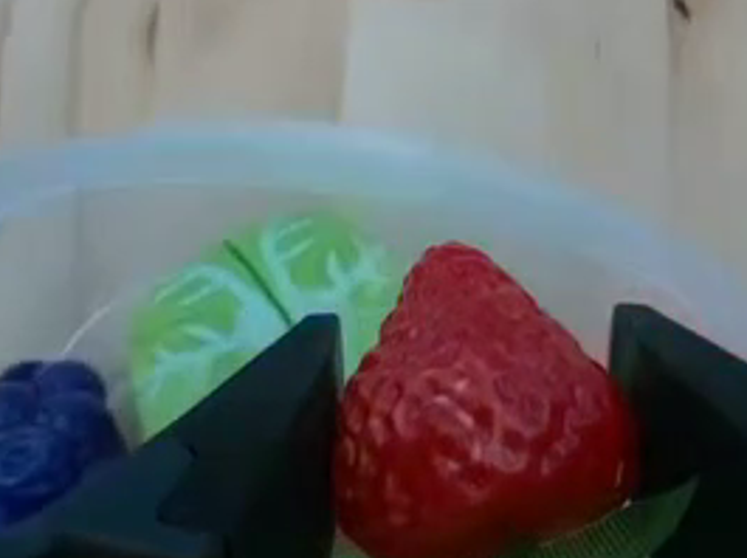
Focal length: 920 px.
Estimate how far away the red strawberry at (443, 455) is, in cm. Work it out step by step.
Actual size: about 2.9 cm
Opposite edges: (357, 542), (567, 333)
Apparent size = sqrt((567 - 357)^2 + (542 - 333)^2) = 296 px
Depth = focal length * actual size / apparent size = 920 * 2.9 / 296 = 9.0 cm
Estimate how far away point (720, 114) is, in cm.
19.3
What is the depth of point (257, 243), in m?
0.147
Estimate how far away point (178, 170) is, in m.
0.199
